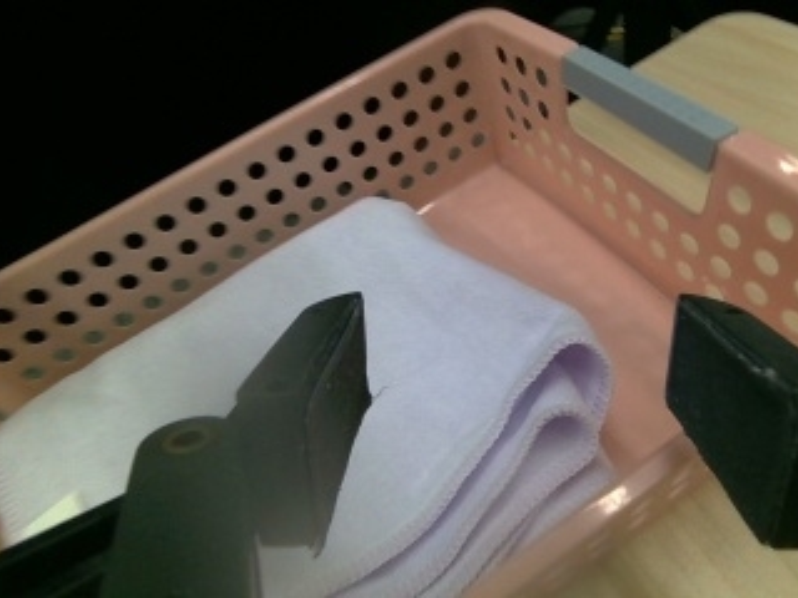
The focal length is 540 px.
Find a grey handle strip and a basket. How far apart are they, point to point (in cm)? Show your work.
Grey handle strip: pixel (647, 105), depth ≈ 18.6 cm
Basket: pixel (744, 225), depth ≈ 17.2 cm
Offset in the image plane ≈ 5.1 cm
Depth offset = 18.6 - 17.2 = 1.4 cm
Distance = sqrt(offset in the image plane^2 + depth offset^2) = sqrt(5.1^2 + 1.4^2) = 5.3 cm
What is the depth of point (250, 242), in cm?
26.1
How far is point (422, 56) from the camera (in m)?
0.250
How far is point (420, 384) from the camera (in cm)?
19.2
